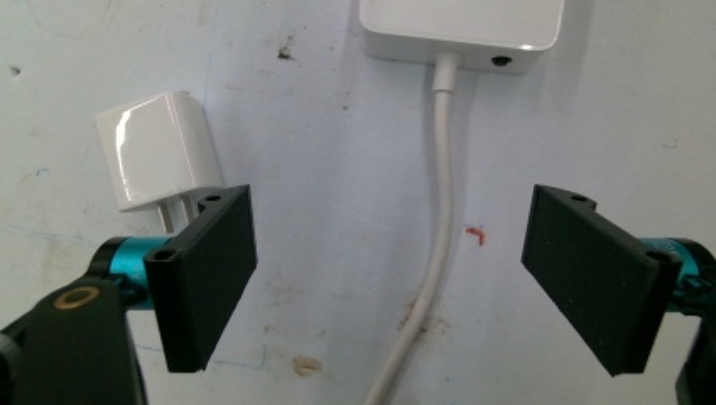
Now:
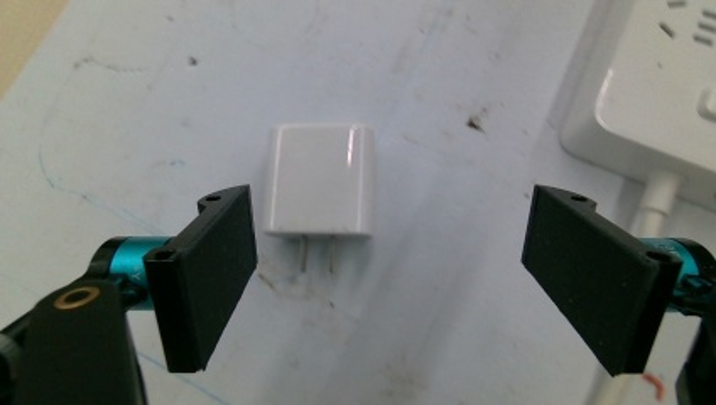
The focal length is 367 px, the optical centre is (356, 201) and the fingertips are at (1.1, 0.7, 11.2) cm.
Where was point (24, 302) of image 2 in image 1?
out of view
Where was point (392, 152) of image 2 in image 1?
[221, 104]
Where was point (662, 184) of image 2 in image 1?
[444, 64]
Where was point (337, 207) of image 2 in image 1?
[173, 172]
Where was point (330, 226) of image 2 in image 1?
[169, 190]
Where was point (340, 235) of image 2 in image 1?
[185, 194]
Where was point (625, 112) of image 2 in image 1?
[387, 10]
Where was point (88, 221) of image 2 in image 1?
out of view
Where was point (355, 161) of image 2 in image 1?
[176, 126]
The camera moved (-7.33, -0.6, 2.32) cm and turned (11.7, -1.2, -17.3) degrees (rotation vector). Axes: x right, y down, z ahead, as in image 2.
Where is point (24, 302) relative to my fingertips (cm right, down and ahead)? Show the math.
Match in image 1: out of view, so can't triangulate
Estimated depth ≈ 17.9 cm
Right of the camera ≈ -16.4 cm
Down from the camera ≈ 5.0 cm
From the fingertips = (right, down, depth) − fingertips = (-16.4, 5.0, 17.9) − (1.1, 0.7, 11.2) = (-17.5, 4.3, 6.7) cm
Would closing now pinch that exact spot? no
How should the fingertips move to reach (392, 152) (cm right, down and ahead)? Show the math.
Match in image 1: (221, 104)
Lens distortion: small
Without the rotation = (221, 104) rotated by (-11.7, 1.2, 17.3) degrees = (257, 148)
Disparity in x = 257 − 392 = -135 px
Pixels from centre = 257 − 356 = -99 px
Depth = (focal length × move right − pixels from centre × move ahead) / disparity = (367 × (-7.33) − (-99) × 2.32) / (-135) = (-2690.11 − (-229.68)) / (-135) = -2460.43 / (-135) = 18.2 cm
Right of the camera = (x − centre x) × depth / focal length = (392 − 356) × 18.2 / 367 = 1.8 cm
Down from the camera = (y − centre y) × depth / focal length = (152 − 201) × 18.2 / 367 = -2.4 cm
From the fingertips = (right, down, depth) − fingertips = (1.8, -2.4, 18.2) − (1.1, 0.7, 11.2) = (0.7, -3.1, 7.0) cm
Would closing now pinch that exact spot? no
